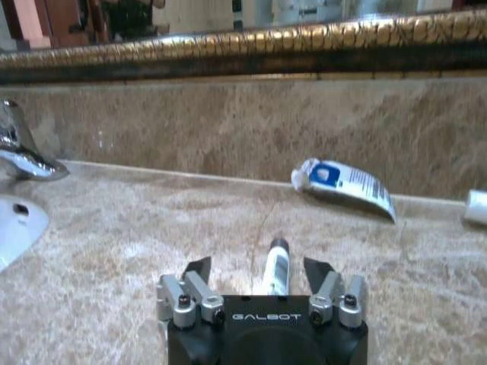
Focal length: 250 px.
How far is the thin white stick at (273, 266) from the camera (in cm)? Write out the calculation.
Real size: about 2.2 cm
Endpoints: (265, 266), (289, 266)
Size in pixels = 289 - 265 = 24 px
Distance = focal length * real size / size in pixels = 250 * 2.2 / 24 = 22.9 cm
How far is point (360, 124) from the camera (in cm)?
35.1
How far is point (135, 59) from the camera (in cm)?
42.7
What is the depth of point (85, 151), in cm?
53.5
